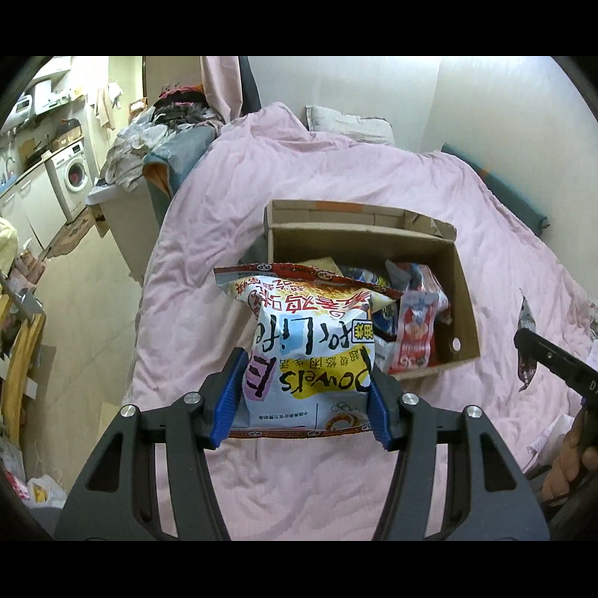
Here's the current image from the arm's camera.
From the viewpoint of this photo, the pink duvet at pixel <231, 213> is 46.8 centimetres away.
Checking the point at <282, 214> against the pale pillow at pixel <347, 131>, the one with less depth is the point at <282, 214>.
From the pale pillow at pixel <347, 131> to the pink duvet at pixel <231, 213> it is 119.7 centimetres.
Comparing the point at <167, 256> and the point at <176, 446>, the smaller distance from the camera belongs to the point at <176, 446>.
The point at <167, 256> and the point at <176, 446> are 39.2 centimetres apart.
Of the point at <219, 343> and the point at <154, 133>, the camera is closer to the point at <219, 343>.
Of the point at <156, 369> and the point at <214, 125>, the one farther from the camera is the point at <214, 125>.
